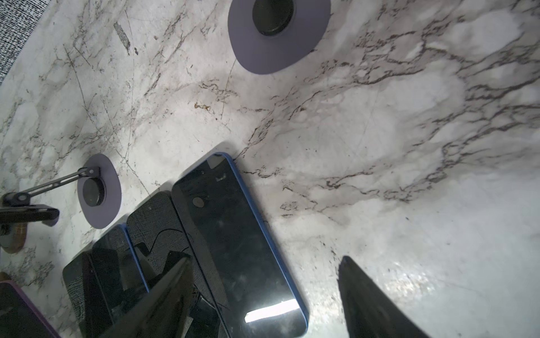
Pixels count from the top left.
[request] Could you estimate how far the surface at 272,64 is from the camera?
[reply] 6.0 inches
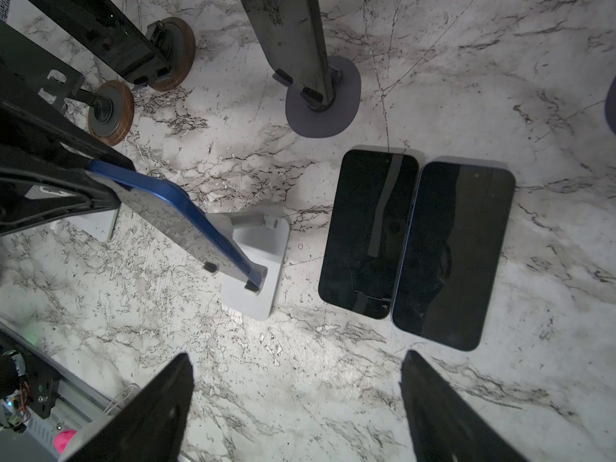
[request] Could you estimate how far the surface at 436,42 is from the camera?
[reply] 9.6 inches
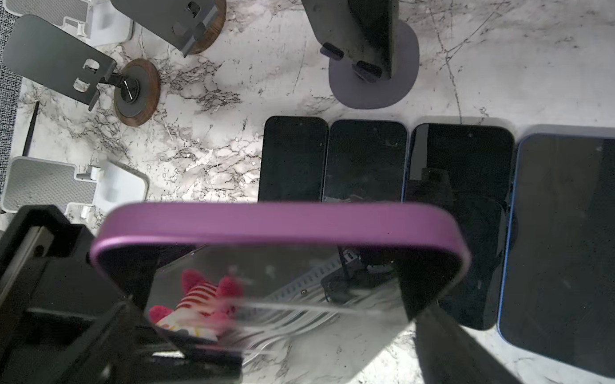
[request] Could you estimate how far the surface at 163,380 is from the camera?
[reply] 4.3 inches
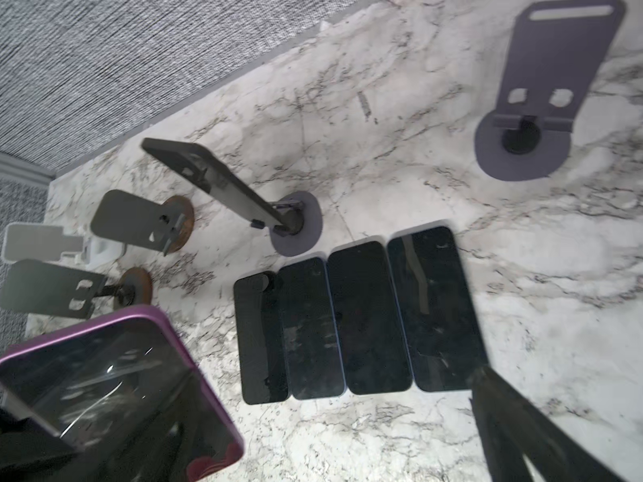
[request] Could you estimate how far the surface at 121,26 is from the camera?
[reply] 16.9 inches
